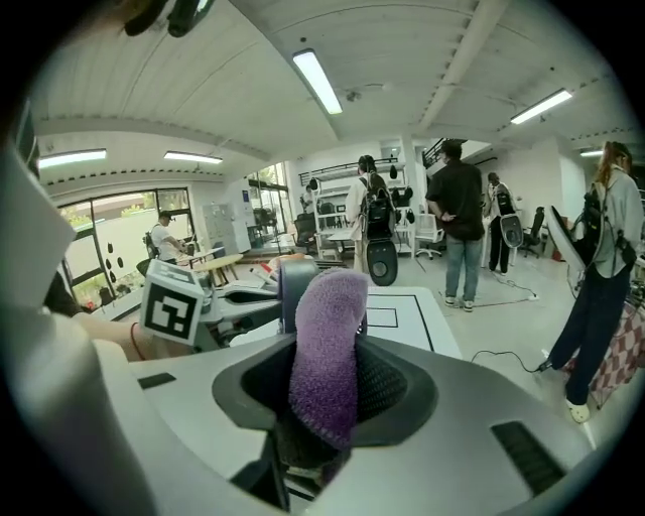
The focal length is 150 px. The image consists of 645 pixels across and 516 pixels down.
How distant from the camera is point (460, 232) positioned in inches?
44.73

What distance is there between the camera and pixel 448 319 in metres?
1.252

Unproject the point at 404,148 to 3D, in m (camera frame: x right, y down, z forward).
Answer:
(1.673, -2.342, 2.594)

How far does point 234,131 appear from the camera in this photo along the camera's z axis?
2.083 metres

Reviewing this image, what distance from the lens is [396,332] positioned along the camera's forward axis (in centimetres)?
28.6

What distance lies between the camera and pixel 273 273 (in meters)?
0.447

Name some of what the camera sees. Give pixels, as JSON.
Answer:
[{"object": "cloth", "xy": [328, 334]}, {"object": "fan", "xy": [292, 286]}]

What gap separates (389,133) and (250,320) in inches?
157.57

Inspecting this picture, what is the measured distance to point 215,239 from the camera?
378.2cm

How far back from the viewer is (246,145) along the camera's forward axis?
8.976 ft

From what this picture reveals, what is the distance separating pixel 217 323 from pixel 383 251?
4.589 ft

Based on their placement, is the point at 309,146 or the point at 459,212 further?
the point at 309,146

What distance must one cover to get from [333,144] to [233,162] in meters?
2.718

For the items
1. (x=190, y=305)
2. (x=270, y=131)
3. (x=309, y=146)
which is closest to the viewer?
(x=190, y=305)

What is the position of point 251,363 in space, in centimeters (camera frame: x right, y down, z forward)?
(-3.6, 5.1, 6.1)

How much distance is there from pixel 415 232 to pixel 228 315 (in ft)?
10.511

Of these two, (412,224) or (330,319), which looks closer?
(330,319)

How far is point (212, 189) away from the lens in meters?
3.796
